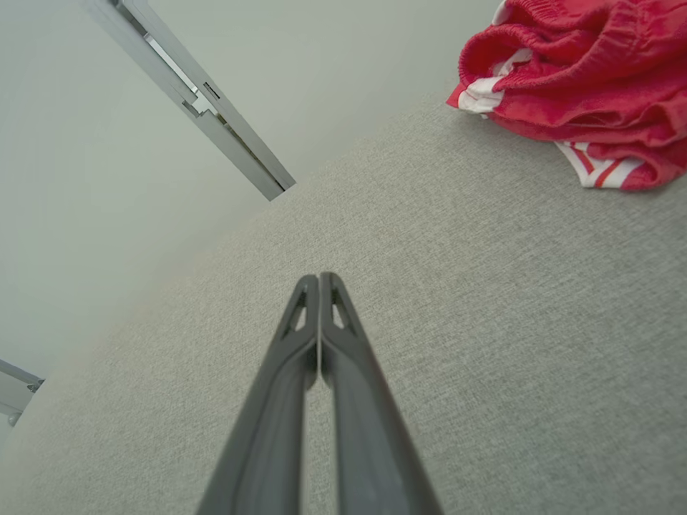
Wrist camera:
> Let me know the depth of pixel (675, 100). Measure in cm.
16.5cm
> Let me know the depth of pixel (489, 164). Measure in cm.
24.8cm
> Let me know the depth of pixel (151, 199). Measure in cm.
72.5cm
> Let me know the depth of pixel (203, 21). Measure in cm.
55.5cm
> Let me know the depth of pixel (201, 281). Measure in cm.
39.1cm
> Let me know the depth of pixel (323, 150). Measure in cm.
72.5cm
